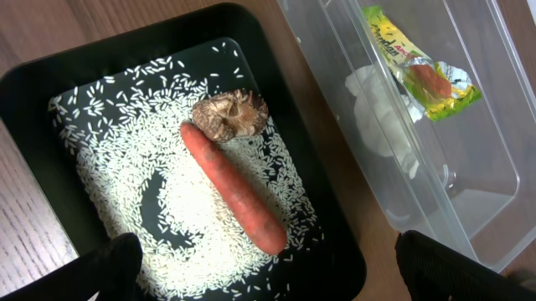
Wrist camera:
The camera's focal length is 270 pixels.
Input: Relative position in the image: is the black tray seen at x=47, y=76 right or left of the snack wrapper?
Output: left
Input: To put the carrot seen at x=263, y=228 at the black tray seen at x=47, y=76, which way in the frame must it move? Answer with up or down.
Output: up
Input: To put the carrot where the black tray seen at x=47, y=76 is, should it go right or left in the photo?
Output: left
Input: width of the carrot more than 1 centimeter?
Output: yes
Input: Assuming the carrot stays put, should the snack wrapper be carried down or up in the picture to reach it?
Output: down
